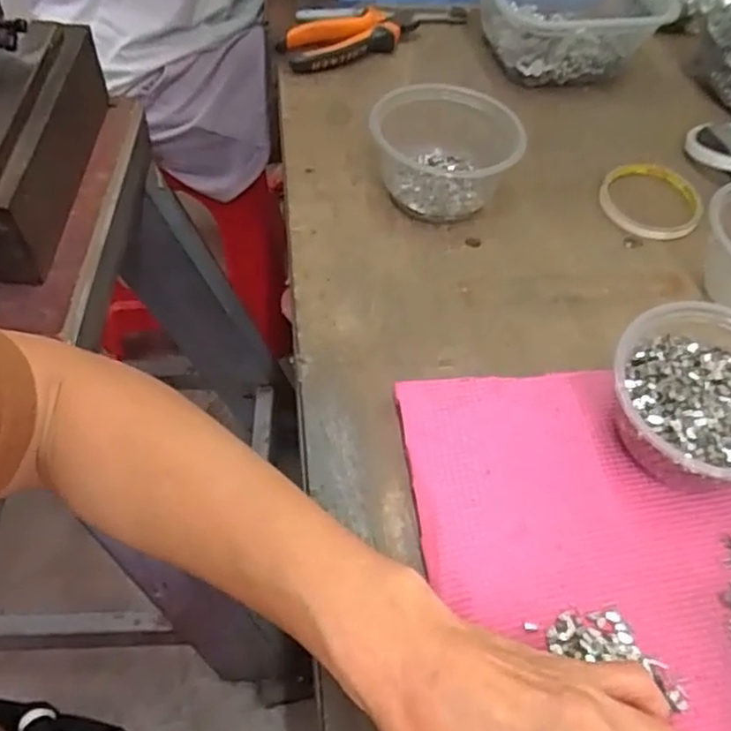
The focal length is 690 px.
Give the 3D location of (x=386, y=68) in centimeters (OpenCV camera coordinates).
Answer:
(2.0, -28.7, 65.0)

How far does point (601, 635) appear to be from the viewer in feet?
1.11

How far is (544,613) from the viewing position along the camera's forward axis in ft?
1.14

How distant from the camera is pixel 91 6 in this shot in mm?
811

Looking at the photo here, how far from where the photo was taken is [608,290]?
0.50 metres

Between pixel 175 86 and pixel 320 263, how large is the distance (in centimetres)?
50.0

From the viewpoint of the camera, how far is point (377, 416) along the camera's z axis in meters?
0.42

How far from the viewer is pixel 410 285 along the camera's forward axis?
0.49 metres

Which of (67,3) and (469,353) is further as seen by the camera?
(67,3)

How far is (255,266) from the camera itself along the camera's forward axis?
1.19 meters

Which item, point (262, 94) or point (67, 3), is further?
point (262, 94)

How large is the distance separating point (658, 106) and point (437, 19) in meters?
0.25

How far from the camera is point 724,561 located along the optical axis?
368 mm

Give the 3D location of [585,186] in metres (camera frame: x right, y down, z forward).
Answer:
(0.187, -0.152, 0.568)

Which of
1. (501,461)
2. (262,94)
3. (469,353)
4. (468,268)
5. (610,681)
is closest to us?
(610,681)

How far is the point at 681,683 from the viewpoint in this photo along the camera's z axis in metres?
0.33

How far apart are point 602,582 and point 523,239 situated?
26.4cm

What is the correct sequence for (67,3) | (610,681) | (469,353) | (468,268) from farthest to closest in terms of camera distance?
(67,3) > (468,268) > (469,353) > (610,681)

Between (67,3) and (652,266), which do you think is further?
(67,3)

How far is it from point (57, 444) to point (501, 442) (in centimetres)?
23.5

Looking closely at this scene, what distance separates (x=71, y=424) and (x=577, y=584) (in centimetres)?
26.0

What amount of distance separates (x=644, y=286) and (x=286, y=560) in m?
0.35

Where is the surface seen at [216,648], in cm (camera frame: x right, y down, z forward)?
(-18.6, 35.4, 88.6)
